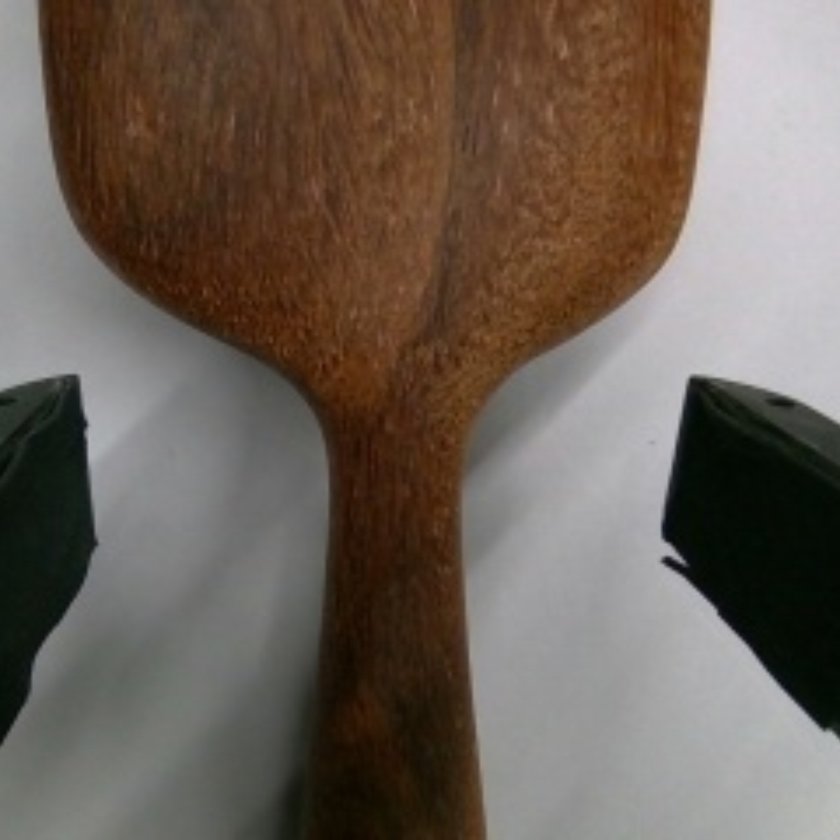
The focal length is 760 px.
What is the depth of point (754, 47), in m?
0.139
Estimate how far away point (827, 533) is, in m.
0.073
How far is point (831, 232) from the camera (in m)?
0.142
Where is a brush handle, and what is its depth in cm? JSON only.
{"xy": [390, 764], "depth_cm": 9.6}
